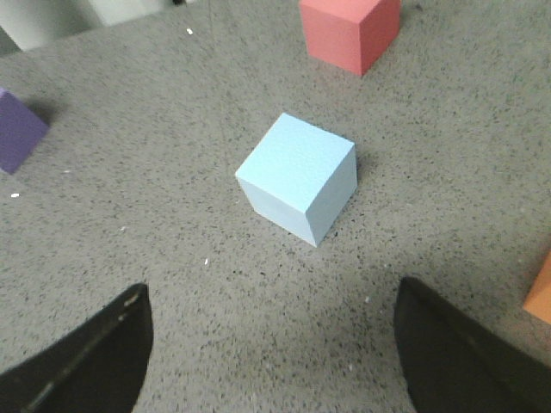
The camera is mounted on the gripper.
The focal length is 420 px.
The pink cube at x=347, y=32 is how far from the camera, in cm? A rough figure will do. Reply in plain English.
I'd say 35 centimetres.
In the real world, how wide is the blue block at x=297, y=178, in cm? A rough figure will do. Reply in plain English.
8 centimetres or so.
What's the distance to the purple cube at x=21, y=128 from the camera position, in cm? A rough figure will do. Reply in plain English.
Approximately 41 centimetres.
